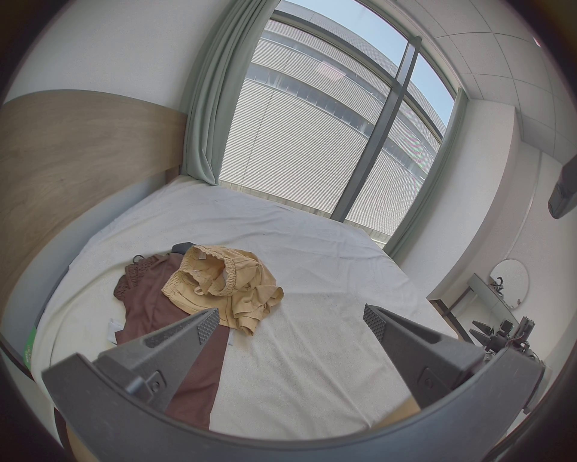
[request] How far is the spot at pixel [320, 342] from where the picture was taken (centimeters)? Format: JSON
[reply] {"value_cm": 41.1}
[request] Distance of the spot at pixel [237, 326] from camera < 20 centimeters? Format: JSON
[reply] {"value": false}
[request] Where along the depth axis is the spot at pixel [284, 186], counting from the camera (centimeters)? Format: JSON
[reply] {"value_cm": 144.4}
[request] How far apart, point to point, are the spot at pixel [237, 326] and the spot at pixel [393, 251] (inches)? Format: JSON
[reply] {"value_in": 87.5}
